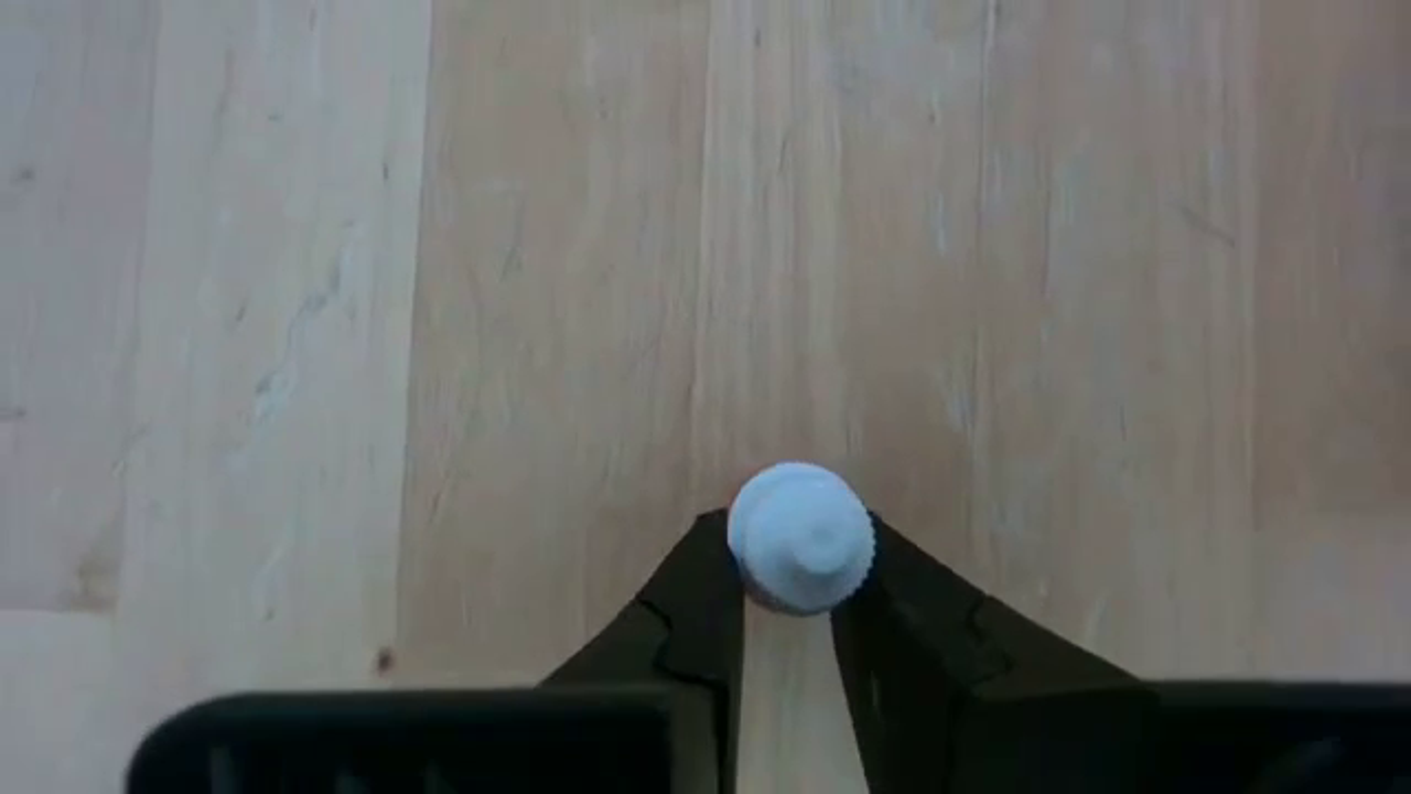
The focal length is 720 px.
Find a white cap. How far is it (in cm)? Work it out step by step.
Position in the image: (801, 521)
Endpoints: (768, 468), (836, 604)
Size in the image = sqrt((836 - 768)^2 + (604 - 468)^2) = 152 px
Physical size ≈ 1.7 cm
Depth = focal length * physical size / size in the image = 720 * 1.7 / 152 = 8.1 cm
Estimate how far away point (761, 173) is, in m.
0.12
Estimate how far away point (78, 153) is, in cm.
12.2
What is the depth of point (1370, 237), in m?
0.12
